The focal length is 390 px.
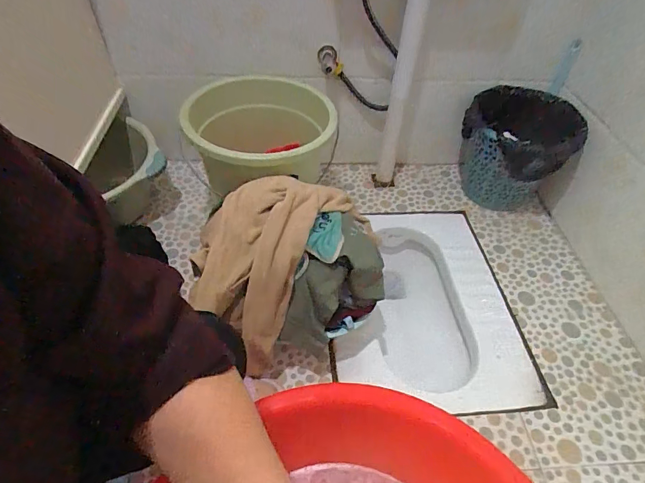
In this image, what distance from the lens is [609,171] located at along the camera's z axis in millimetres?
883

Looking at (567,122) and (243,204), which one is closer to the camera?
(243,204)

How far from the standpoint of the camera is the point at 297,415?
0.569 metres

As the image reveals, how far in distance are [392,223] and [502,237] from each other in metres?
0.278

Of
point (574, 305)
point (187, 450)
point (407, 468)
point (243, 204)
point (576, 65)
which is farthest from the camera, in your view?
point (576, 65)

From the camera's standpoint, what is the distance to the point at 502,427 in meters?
0.691

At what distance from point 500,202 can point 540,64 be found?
0.346 metres

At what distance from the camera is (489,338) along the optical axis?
0.819 metres

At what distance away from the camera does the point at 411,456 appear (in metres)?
0.555

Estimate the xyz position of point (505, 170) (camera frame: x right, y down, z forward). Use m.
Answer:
(0.461, -0.178, 0.976)

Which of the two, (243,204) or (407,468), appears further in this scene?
(243,204)

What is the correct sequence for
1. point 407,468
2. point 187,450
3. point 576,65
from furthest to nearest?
1. point 576,65
2. point 407,468
3. point 187,450

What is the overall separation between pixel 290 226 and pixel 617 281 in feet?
2.456

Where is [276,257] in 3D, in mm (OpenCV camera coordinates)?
(-75, 26, 632)

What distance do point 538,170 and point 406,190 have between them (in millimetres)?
327

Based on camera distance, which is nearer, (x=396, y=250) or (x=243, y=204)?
(x=243, y=204)

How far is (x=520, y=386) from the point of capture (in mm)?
737

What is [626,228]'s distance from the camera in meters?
0.853

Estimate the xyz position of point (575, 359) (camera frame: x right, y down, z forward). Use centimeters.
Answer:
(50.7, 23.6, 77.8)

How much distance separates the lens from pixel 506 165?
96.4 centimetres

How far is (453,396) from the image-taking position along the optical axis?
743 mm

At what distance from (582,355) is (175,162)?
3.538ft

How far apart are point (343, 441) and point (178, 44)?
897mm
